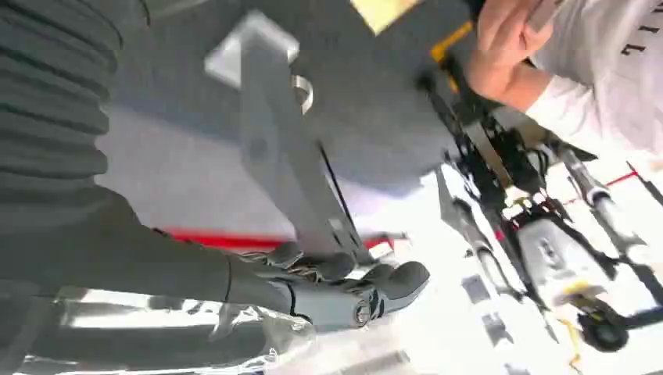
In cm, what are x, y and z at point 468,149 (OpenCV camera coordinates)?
(80.1, -23.7, 197.8)

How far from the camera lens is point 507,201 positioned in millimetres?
1805

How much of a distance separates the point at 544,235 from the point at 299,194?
123.2 centimetres

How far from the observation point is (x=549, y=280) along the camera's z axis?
1.52 metres

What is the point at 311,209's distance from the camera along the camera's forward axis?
1.03 m

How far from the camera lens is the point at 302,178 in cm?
107.8

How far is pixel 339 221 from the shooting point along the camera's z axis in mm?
1083

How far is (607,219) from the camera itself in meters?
1.47

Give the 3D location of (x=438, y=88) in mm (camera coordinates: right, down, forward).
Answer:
(714, -682, 2269)

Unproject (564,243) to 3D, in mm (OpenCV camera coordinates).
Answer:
(1054, 243, 1522)

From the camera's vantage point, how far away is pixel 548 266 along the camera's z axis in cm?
153.0

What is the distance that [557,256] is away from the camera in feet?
4.98

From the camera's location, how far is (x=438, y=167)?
12.589ft
